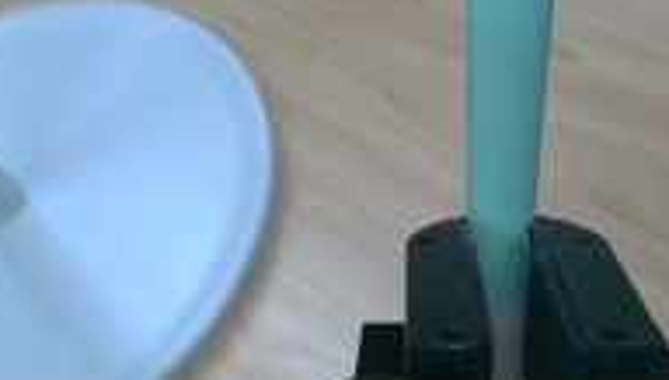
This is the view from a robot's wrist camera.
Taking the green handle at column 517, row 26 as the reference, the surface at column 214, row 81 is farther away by 0.222 m.
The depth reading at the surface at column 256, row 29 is 0.332 m.
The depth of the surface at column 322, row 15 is 0.327 m.
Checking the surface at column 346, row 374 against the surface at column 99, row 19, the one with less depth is the surface at column 346, row 374.
